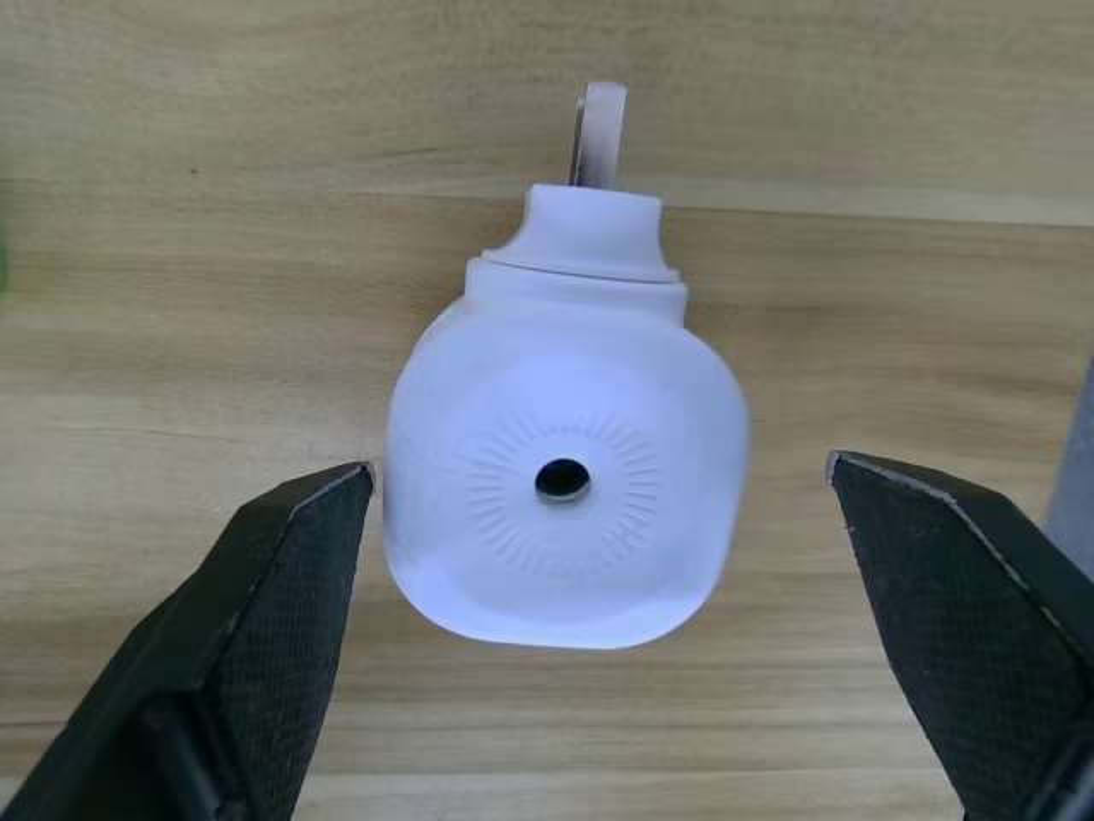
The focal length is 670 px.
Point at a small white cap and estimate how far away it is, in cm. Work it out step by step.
Pixel: (578, 231)
Endpoints: (580, 274), (589, 189)
Apparent size = √((589 - 580)² + (274 - 189)²) = 85 px
Physical size ≈ 1.2 cm
Distance from the camera = focal length × physical size / apparent size = 670 × 1.2 / 85 = 9.5 cm
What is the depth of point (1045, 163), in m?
0.122
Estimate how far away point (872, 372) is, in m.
0.131
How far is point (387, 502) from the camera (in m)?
0.097
